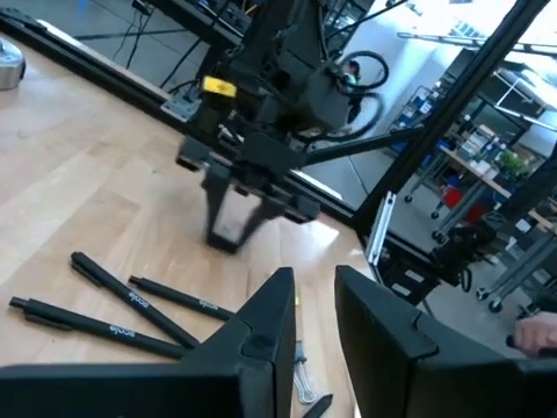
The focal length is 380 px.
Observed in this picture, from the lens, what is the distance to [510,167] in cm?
471.5

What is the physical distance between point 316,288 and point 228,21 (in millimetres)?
999

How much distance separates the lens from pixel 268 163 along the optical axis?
41.3 centimetres

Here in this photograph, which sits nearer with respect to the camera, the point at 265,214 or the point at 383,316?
the point at 383,316

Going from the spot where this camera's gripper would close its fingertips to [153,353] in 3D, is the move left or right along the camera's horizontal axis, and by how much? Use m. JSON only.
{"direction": "left", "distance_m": 0.103}

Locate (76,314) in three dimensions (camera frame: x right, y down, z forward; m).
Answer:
(-0.143, 0.074, 0.262)

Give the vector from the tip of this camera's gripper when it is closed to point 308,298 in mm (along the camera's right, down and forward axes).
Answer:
(26, 90, 352)

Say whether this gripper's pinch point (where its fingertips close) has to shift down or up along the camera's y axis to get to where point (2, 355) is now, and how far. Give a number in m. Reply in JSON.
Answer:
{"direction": "down", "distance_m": 0.067}

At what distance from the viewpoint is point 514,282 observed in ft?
12.09

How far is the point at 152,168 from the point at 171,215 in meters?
0.10

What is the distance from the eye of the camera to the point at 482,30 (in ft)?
15.19

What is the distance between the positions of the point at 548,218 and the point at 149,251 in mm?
4239

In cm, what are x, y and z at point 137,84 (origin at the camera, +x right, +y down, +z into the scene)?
(-26.5, -23.4, 70.4)

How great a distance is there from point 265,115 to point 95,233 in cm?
21.8

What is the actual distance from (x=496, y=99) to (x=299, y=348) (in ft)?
18.99

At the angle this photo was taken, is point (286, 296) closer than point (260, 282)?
Yes

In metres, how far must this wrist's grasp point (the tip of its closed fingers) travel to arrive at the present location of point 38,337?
0.22

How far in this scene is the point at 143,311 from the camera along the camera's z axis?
0.30 meters

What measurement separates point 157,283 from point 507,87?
19.284 ft

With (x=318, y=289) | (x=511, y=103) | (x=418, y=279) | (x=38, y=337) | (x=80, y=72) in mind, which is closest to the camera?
(x=38, y=337)

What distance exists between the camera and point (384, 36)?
5.02 m

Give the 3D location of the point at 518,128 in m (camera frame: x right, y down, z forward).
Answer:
(3.194, -1.075, 5.002)

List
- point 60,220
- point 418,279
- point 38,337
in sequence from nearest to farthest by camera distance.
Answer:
point 38,337 < point 60,220 < point 418,279

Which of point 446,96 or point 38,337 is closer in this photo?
point 38,337

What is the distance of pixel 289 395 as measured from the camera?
0.261 feet

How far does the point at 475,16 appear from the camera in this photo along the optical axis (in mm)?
4630

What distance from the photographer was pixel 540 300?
3.65 metres
